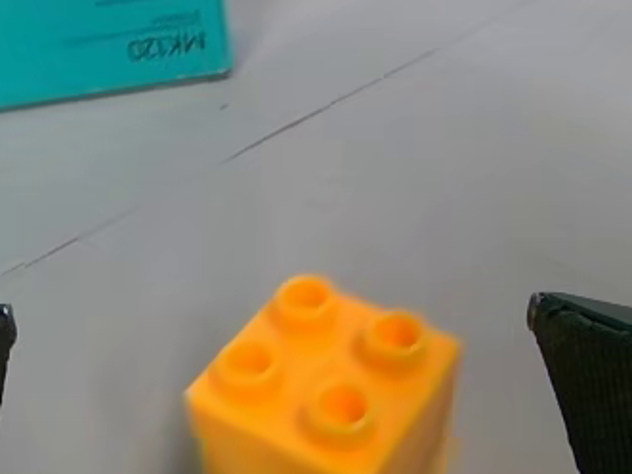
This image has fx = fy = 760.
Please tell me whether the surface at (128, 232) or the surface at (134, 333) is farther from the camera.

the surface at (128, 232)

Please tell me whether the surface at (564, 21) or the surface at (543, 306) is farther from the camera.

the surface at (564, 21)

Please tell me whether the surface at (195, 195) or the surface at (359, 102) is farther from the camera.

the surface at (359, 102)

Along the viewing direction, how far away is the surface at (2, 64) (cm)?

Estimated at 22.7 cm.

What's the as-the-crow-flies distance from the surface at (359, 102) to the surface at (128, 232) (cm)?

Looks like 8.8 cm.

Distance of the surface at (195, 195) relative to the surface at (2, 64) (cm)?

I'd say 7.8 cm.

